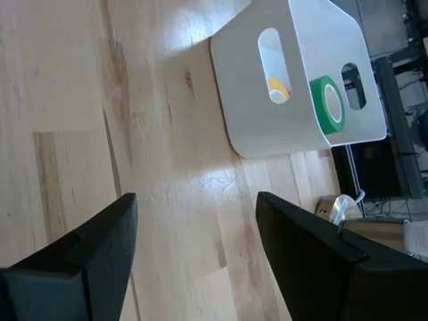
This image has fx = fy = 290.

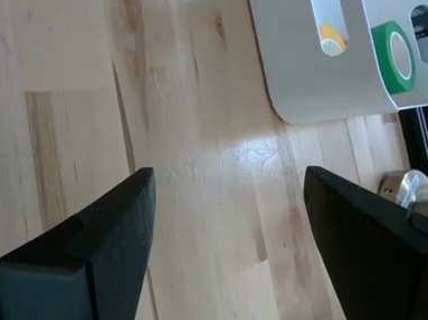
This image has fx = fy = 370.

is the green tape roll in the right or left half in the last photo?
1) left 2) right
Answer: 2
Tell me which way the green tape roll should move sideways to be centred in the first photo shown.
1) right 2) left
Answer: 2
